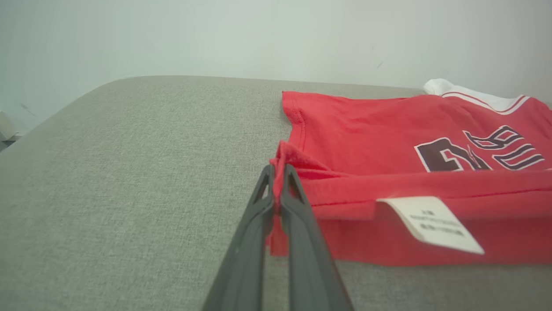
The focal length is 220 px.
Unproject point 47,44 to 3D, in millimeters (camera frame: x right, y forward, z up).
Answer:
(-607, 538, 297)

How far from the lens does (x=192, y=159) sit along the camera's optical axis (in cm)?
20.8

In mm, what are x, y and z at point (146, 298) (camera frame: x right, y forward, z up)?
(-79, 123, -87)

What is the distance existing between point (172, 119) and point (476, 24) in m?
0.706

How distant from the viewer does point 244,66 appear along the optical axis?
57.3 cm

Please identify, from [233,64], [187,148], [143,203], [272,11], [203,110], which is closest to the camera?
[143,203]

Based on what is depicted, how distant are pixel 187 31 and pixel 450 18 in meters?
0.630

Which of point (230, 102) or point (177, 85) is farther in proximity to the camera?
point (177, 85)

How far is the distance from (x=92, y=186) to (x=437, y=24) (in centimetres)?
71.8

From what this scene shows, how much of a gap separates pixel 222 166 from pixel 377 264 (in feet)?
0.489

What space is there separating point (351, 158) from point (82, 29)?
723mm

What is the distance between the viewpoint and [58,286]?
0.124 m

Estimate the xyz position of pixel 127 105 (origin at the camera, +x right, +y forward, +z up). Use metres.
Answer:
(-0.210, 0.300, 0.071)

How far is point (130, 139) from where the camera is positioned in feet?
0.765

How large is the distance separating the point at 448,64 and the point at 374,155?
548mm

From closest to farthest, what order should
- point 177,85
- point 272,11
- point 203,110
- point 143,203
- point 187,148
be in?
point 143,203 → point 187,148 → point 203,110 → point 177,85 → point 272,11

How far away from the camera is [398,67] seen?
56.1 centimetres

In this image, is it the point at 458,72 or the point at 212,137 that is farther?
the point at 458,72

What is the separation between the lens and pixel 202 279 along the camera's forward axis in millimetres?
131

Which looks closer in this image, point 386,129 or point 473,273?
point 473,273

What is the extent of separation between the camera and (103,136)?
0.240 metres

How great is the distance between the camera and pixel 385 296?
0.129 metres

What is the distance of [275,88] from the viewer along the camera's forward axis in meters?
0.354
